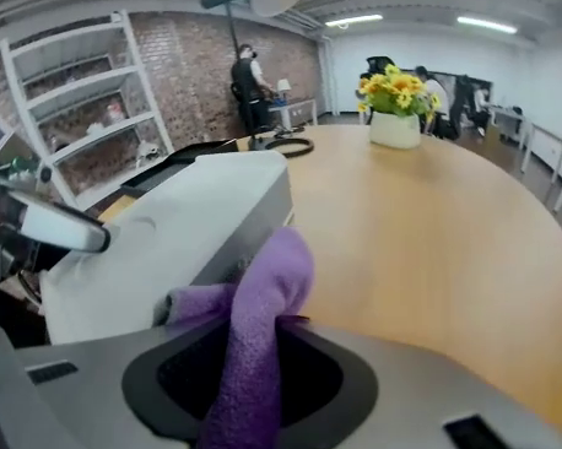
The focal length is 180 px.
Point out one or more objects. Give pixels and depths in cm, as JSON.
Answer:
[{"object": "cloth", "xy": [258, 331], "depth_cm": 8.3}]

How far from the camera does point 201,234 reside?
0.404 feet

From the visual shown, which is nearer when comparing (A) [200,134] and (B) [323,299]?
(B) [323,299]

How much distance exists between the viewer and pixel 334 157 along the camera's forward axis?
397mm

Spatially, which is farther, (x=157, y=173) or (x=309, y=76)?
(x=309, y=76)

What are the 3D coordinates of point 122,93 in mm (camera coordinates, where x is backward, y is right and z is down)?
(-1328, -1684, -1467)

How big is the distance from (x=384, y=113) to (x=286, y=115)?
2.492 m

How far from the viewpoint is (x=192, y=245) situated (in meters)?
0.114

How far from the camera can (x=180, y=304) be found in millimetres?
87

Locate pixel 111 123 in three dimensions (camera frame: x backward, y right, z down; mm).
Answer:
(-1131, -1498, -937)

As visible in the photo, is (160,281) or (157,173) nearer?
(160,281)

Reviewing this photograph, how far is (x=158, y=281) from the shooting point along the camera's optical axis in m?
0.090

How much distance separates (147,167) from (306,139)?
1482 millimetres

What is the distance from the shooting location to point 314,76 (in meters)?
4.572

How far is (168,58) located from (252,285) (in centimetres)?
305.8

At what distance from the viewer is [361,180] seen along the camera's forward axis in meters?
0.301

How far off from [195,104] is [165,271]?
2.973m

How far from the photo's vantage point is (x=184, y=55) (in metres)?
1.818
